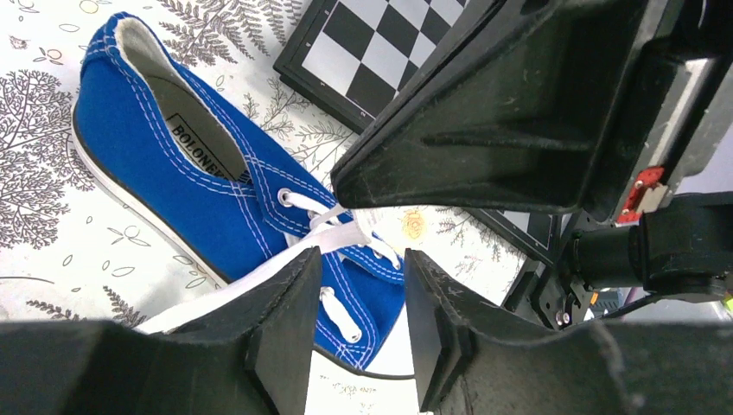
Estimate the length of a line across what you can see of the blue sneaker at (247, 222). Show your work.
Actual span ≈ 19.7 cm
Edges: (82, 69), (381, 345)
Span in the image = √((381 − 82)² + (345 − 69)²) = 407 px
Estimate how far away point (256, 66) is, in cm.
25.4
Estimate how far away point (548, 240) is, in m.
0.37
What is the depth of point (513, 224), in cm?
34.4
